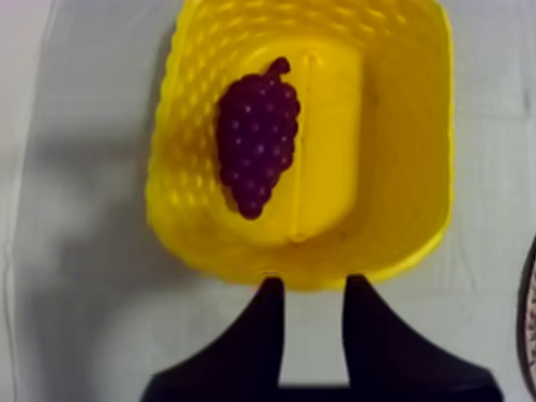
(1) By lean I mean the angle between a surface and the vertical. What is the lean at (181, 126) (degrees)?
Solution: 9
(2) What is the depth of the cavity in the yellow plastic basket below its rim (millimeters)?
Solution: 109
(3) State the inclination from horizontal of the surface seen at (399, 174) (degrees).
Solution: 75
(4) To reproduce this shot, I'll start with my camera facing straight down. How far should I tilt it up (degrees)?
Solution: 7
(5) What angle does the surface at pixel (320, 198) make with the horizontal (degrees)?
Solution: 1
